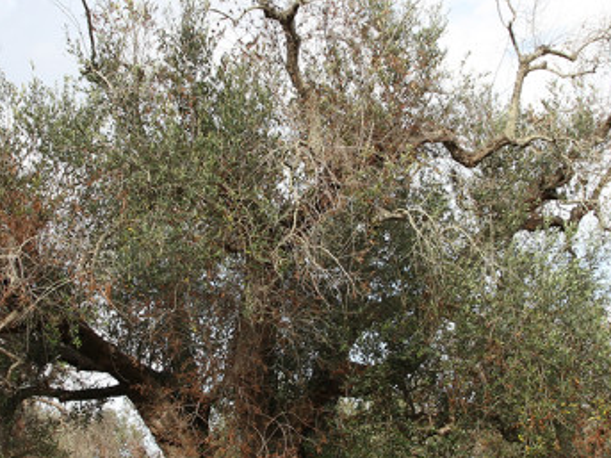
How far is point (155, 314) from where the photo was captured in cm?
1160

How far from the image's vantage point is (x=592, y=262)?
41.7ft

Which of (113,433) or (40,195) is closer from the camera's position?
(40,195)

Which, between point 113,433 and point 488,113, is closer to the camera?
point 488,113

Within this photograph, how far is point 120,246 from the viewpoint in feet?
36.3

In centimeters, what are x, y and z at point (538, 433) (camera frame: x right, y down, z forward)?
(284, 250, 1124)

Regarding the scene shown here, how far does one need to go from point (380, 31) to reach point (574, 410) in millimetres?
5752

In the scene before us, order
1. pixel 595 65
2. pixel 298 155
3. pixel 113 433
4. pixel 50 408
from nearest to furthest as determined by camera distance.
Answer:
pixel 298 155 < pixel 595 65 < pixel 50 408 < pixel 113 433

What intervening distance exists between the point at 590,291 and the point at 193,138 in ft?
18.2

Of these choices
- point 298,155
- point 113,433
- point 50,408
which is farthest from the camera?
point 113,433

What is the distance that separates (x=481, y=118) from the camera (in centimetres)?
1369

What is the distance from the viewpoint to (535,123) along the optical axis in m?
13.0

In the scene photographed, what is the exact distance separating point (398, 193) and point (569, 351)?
291 centimetres

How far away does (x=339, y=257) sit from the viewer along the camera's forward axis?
37.8ft

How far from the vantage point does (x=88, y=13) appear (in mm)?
12434

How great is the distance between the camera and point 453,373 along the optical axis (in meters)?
11.6

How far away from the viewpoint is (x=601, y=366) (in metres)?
11.6

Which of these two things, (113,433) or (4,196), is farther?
(113,433)

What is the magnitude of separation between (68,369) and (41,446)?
3.36m

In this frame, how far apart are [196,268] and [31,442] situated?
263 inches

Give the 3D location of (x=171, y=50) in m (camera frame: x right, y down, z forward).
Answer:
(-1.90, -2.53, 12.70)

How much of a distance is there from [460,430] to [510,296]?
6.55ft

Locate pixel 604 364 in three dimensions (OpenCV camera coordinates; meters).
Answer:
(3.75, 1.70, 11.62)
